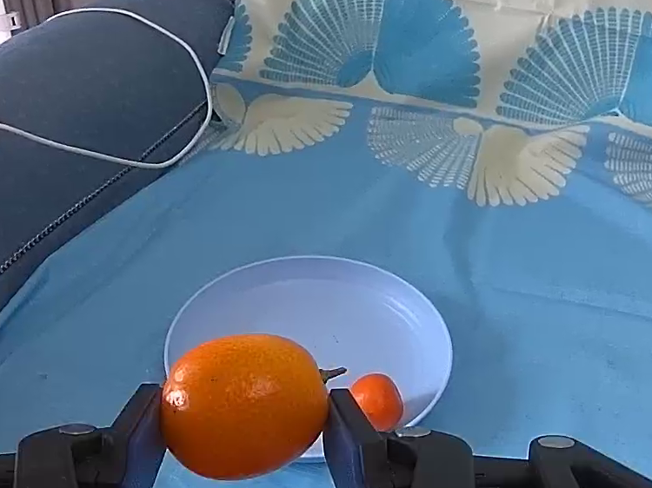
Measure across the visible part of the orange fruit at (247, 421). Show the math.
True size ≈ 2.7 cm
Edge pixels: (226, 337), (260, 473)
Apparent size = sqrt((260 - 226)^2 + (473 - 337)^2) = 140 px
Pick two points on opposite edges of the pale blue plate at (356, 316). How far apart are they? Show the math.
True size ≈ 19.1 cm
Edge pixels: (190, 299), (451, 361)
Apparent size = sqrt((451 - 190)^2 + (361 - 299)^2) = 268 px
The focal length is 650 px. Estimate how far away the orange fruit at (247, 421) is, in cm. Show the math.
Depth = focal length * true size / apparent size = 650 * 2.7 / 140 = 12.5 cm
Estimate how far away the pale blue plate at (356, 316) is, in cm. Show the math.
Depth = focal length * true size / apparent size = 650 * 19.1 / 268 = 46.3 cm
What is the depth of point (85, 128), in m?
0.572
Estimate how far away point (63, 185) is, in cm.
55.5
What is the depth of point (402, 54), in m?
0.711
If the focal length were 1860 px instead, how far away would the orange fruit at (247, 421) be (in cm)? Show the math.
Depth = focal length * true size / apparent size = 1860 * 2.7 / 140 = 35.9 cm
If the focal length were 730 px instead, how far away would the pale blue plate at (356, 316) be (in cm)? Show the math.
Depth = focal length * true size / apparent size = 730 * 19.1 / 268 = 52.0 cm
